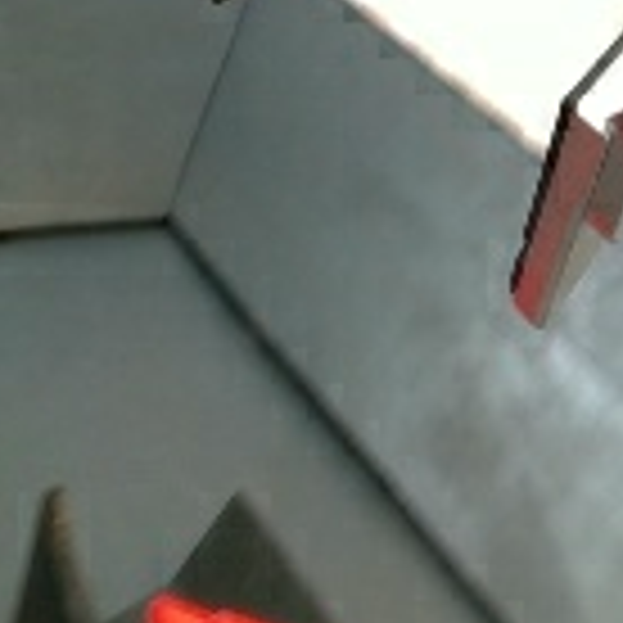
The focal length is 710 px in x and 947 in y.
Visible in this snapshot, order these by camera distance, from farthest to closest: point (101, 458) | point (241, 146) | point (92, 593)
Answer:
point (241, 146)
point (101, 458)
point (92, 593)

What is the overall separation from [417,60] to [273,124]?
115mm

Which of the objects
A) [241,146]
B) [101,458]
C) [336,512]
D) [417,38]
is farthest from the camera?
[417,38]

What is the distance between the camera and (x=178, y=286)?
47.4cm

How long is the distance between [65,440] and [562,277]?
27.9 centimetres

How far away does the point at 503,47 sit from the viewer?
1.841ft

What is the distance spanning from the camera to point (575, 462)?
39.7 cm

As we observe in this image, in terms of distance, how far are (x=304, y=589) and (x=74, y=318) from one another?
0.19 meters

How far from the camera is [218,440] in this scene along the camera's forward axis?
15.36 inches

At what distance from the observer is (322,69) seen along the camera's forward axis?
53.3 centimetres

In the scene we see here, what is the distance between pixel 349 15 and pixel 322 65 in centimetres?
4.3

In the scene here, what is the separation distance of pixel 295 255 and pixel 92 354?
0.15 m

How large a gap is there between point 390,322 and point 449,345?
38 millimetres

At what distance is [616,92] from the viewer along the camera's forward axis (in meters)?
0.10

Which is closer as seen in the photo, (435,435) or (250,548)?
(250,548)

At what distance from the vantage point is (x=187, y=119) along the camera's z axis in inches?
20.72

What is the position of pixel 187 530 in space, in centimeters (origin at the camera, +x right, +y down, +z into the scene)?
(-5.8, 7.6, 33.9)

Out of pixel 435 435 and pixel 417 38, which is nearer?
pixel 435 435

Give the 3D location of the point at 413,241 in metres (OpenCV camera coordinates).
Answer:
(0.067, -0.035, 0.466)

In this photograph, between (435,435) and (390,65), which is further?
(390,65)

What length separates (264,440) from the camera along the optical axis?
0.41 metres

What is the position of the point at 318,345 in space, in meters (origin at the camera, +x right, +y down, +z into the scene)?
(0.005, 0.015, 0.451)

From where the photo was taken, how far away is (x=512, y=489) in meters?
0.40
